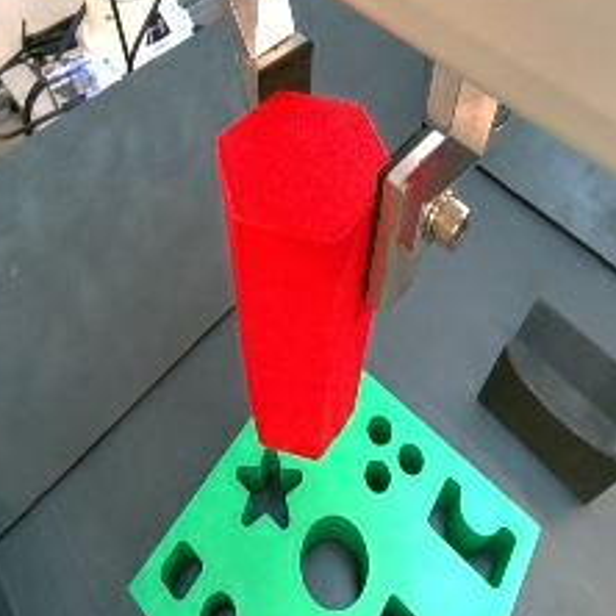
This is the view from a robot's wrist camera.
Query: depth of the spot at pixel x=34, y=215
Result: 37 centimeters.
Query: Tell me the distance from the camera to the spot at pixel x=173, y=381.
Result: 45 centimeters.
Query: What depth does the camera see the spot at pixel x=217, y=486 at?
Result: 35 centimeters.
